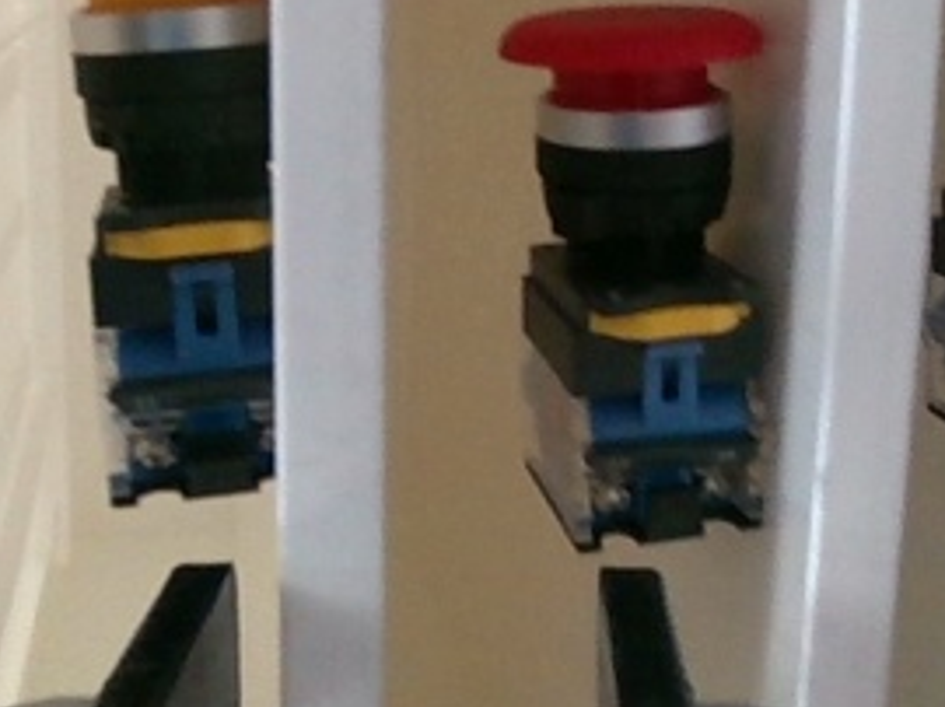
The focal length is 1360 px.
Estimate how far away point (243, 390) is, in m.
0.18
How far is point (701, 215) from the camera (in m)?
0.20
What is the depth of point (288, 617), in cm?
15.0
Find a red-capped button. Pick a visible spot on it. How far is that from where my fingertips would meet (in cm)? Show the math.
Where the fingertips would meet: pixel (408, 688), depth ≈ 16.4 cm
Red-capped button: pixel (617, 57), depth ≈ 19.0 cm
Ahead = object depth − fingertip depth = 19.0 − 16.4 = 2.6 cm
Right of the fingertips ≈ 2.8 cm
Down from the fingertips ≈ -7.9 cm
Straight-line distance = √(ahead² + right² + down²) = √(2.6² + 2.8² + (-7.9)²) = 8.8 cm
